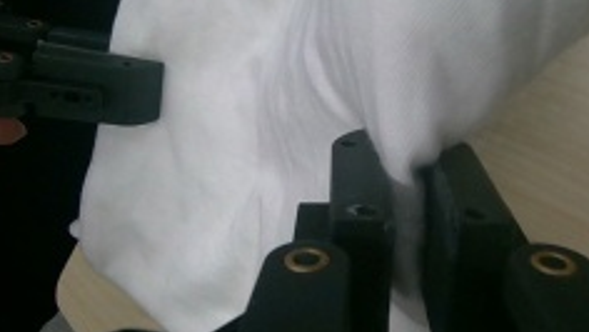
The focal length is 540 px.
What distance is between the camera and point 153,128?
0.208 metres

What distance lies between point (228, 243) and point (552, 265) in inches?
5.61

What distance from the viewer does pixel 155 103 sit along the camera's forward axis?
0.648ft

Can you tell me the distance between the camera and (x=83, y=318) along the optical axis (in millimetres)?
526

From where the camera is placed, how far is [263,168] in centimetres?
18.1

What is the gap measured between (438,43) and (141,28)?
0.141 m

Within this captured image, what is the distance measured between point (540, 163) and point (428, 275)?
0.796 feet

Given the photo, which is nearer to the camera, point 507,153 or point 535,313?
point 535,313

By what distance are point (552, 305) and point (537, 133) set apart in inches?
10.59

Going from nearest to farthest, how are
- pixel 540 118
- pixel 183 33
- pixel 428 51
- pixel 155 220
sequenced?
pixel 428 51
pixel 183 33
pixel 155 220
pixel 540 118

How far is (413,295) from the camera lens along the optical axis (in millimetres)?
90

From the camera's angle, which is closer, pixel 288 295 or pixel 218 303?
pixel 288 295

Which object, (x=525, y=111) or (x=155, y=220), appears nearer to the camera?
(x=155, y=220)

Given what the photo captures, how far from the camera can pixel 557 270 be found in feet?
0.214

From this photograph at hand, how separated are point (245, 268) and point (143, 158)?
59 millimetres

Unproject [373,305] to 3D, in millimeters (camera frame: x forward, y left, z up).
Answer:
(76, -11, -19)

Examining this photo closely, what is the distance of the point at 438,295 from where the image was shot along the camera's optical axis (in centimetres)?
7.9

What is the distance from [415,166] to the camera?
0.283 ft

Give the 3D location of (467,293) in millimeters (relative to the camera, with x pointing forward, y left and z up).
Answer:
(74, -24, -17)

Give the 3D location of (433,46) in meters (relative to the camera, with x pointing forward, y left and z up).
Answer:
(0.080, -0.021, 0.018)

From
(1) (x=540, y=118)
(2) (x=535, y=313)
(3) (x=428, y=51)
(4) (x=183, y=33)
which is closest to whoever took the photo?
(2) (x=535, y=313)

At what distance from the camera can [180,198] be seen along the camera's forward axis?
20.8 cm
